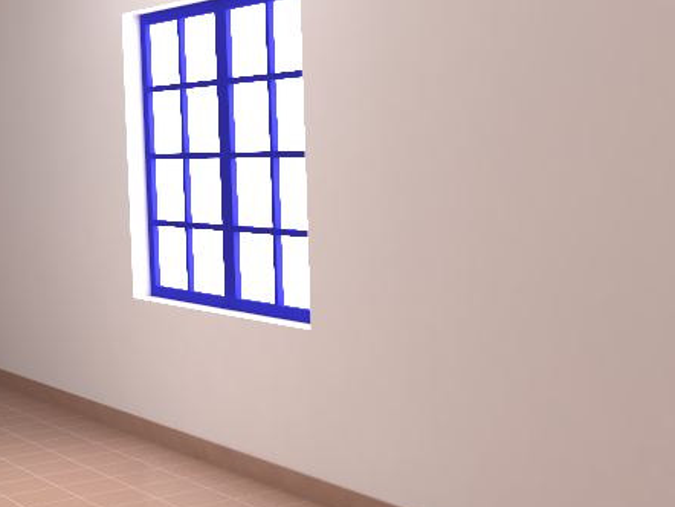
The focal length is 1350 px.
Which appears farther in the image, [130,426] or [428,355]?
[130,426]

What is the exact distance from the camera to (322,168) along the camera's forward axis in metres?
5.40

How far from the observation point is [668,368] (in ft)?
12.7

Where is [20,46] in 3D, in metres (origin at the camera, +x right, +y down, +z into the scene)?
(-1.85, -1.21, 8.10)

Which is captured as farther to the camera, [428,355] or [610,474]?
[428,355]

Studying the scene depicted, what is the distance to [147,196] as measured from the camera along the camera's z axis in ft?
23.0

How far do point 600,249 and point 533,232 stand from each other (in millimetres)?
314

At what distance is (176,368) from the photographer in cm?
664

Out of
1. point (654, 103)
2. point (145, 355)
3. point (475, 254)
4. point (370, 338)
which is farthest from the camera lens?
point (145, 355)

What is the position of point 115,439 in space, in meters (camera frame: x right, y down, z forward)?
(-1.12, 0.94, 7.00)

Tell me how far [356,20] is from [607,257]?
61.8 inches

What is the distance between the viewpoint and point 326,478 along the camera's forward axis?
18.2 ft

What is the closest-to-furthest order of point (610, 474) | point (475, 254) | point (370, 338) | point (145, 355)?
point (610, 474)
point (475, 254)
point (370, 338)
point (145, 355)

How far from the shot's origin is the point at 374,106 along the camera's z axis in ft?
16.6

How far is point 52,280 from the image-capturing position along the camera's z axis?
312 inches

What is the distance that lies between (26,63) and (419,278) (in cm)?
396

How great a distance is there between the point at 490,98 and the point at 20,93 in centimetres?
440

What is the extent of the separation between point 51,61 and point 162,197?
1.24 m

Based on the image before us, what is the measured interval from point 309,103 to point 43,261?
122 inches

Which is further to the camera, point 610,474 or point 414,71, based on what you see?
point 414,71

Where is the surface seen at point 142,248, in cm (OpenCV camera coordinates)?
(-99, -3, 701)

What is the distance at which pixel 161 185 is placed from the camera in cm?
705

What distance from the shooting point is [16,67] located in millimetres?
8196
